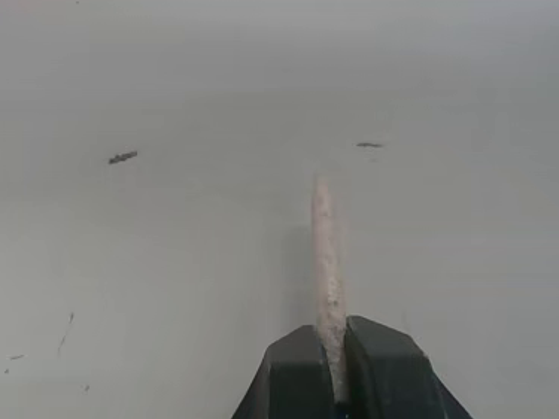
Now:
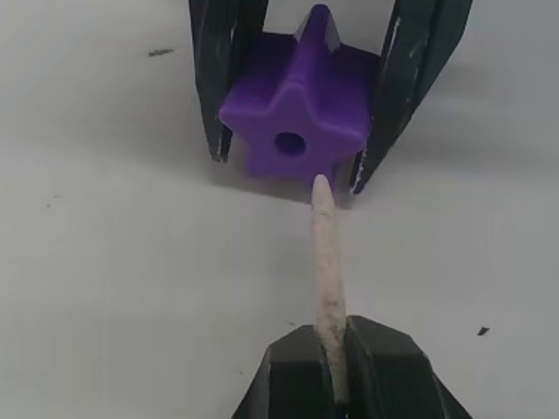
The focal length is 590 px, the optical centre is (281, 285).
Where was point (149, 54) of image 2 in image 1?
[111, 161]
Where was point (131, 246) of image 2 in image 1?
[119, 408]
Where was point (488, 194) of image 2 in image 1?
[534, 285]
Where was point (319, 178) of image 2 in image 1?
moved
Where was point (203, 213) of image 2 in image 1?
[203, 352]
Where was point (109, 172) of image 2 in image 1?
[79, 311]
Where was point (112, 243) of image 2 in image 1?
[94, 407]
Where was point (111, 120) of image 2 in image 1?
[73, 244]
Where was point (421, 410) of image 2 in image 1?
on the gripper
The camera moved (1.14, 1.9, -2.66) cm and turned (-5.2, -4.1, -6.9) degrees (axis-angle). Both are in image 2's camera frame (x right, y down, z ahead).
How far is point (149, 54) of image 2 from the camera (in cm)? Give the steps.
Same point in image 1: (111, 161)
Lens distortion: small
Without the rotation = (111, 161) rotated by (5.2, 4.1, 6.9) degrees = (172, 89)
Disparity in y = 89 - 54 = 35 px
Pixels from centre = 89 - 285 = -196 px
Depth = (focal length * move down - pixels from centre * move ahead) / disparity = (590 * 1.9 - (-196) * (-2.66)) / 35 = (1121 - 521.36) / 35 = 599.64 / 35 = 17.1 cm
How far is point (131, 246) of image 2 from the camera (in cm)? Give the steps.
Same point in image 1: (119, 408)
Lens distortion: small
Without the rotation = (119, 408) rotated by (5.2, 4.1, 6.9) degrees = (155, 334)
Disparity in y = 334 - 246 = 88 px
Pixels from centre = 334 - 285 = 49 px
Depth = (focal length * move down - pixels from centre * move ahead) / disparity = (590 * 1.9 - 49 * (-2.66)) / 88 = (1121 - (-130.34)) / 88 = 1251.34 / 88 = 14.2 cm
